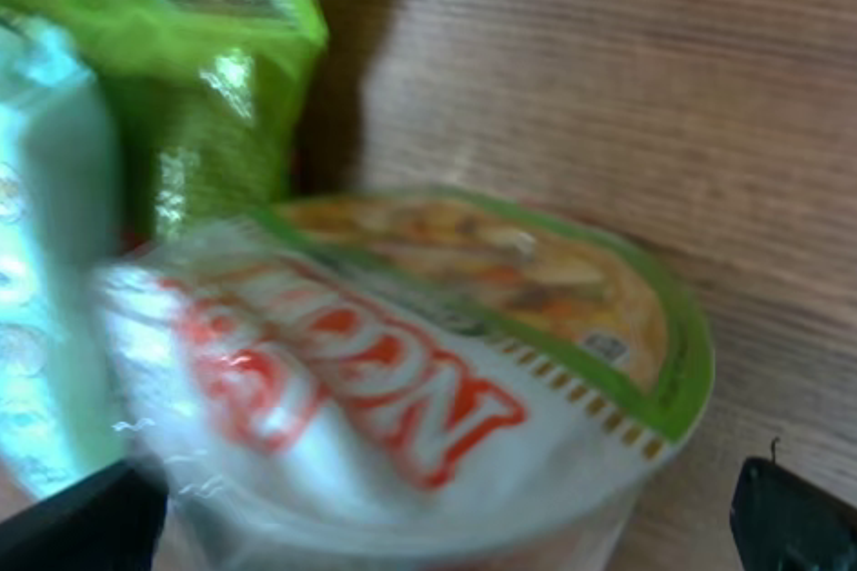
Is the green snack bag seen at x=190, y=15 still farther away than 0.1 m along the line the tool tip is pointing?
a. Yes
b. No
b
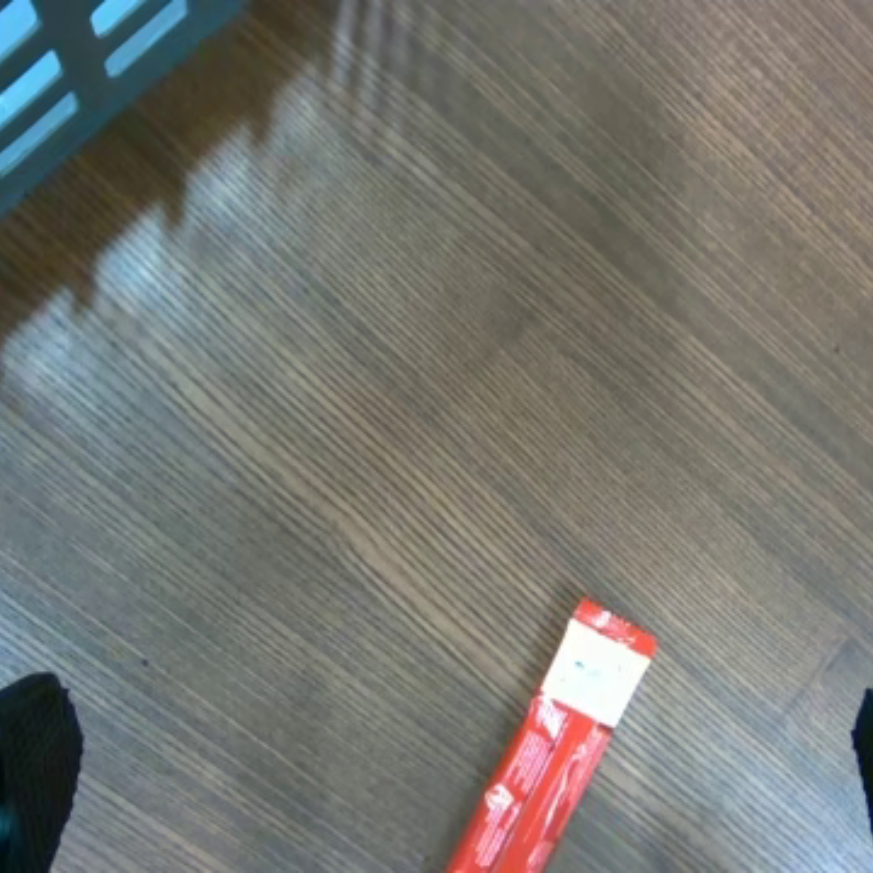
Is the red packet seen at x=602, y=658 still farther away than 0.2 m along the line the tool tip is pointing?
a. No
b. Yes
a
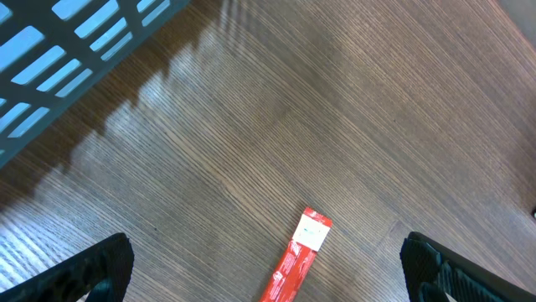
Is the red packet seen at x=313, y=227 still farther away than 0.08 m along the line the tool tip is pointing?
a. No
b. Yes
b
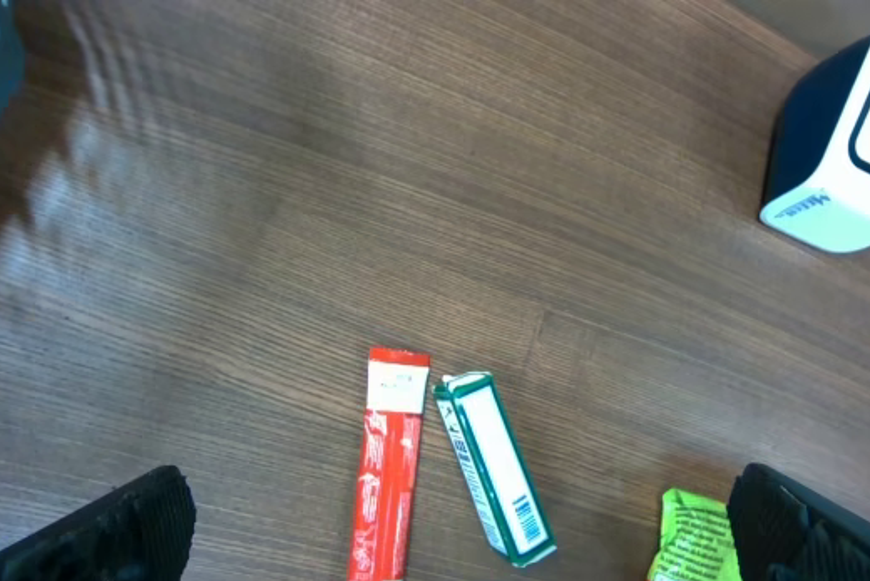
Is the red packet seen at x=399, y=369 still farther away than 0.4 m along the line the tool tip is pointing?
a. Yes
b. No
b
